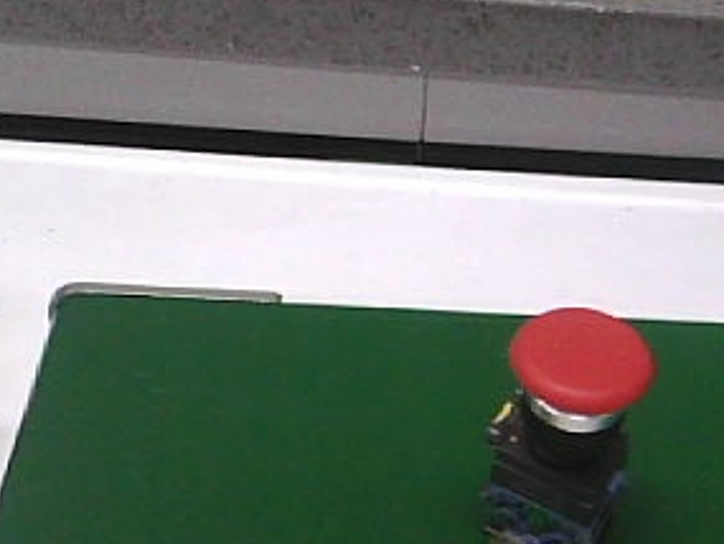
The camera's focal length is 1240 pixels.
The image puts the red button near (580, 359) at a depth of 0.330 m.
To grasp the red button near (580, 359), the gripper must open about 0.038 m.
